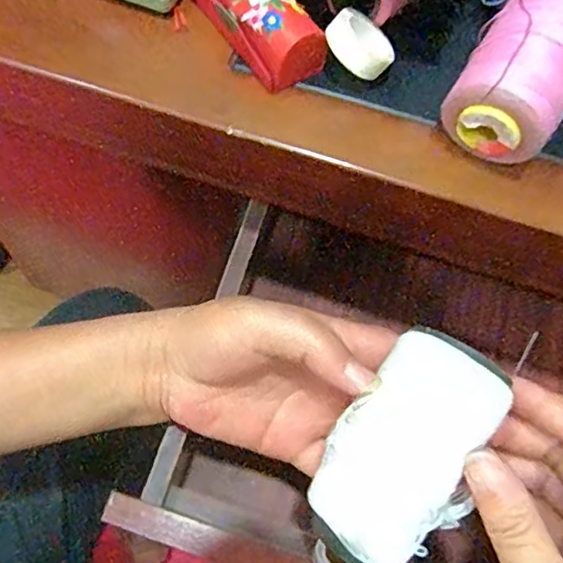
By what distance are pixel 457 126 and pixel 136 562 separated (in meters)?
0.771

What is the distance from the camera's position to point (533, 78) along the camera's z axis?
10.09 inches

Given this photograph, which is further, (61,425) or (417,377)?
(61,425)

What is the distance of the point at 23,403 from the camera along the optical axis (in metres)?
0.292

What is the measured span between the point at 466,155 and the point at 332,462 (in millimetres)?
163

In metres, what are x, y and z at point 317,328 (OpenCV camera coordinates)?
(0.015, 0.021, 0.264)

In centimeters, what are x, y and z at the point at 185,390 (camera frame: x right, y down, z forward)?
(-5.0, 5.6, 28.9)

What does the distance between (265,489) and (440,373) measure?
182 mm

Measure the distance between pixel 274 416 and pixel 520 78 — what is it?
195 mm

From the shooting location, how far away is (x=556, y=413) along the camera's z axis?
0.257 meters

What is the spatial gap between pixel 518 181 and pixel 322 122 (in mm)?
102

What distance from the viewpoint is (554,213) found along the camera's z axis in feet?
0.954

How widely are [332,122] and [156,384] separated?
0.165 m

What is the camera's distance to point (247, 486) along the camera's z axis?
1.279 feet

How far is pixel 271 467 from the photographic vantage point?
0.399 m

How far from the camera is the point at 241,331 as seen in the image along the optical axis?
26.9 centimetres

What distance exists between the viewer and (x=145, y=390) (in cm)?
29.2

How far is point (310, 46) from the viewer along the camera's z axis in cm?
28.5

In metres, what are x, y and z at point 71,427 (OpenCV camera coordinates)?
(-0.116, 0.080, 0.307)
